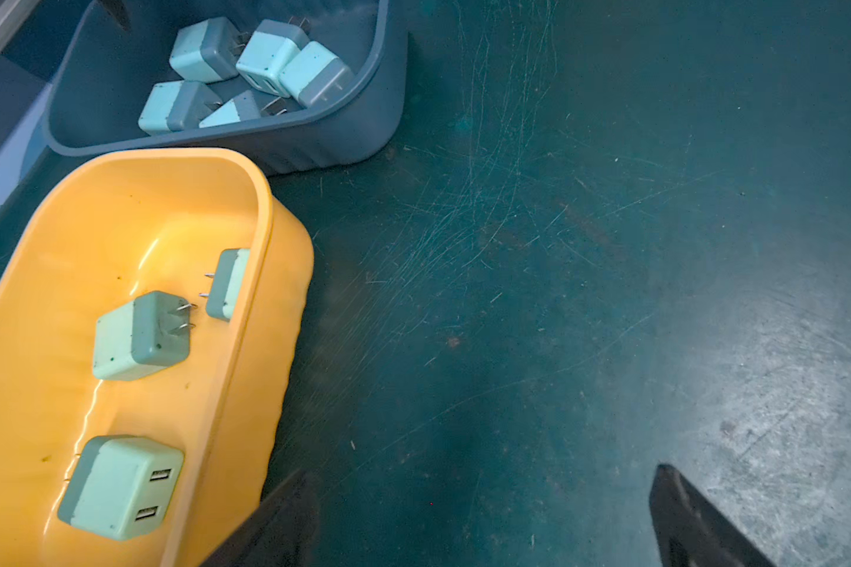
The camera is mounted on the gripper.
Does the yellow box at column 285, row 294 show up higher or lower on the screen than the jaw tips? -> higher
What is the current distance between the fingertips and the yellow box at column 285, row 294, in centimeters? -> 16.0
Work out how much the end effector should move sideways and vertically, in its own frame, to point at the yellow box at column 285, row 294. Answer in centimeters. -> 10.6 left, 3.2 down
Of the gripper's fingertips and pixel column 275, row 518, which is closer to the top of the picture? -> the gripper's fingertips
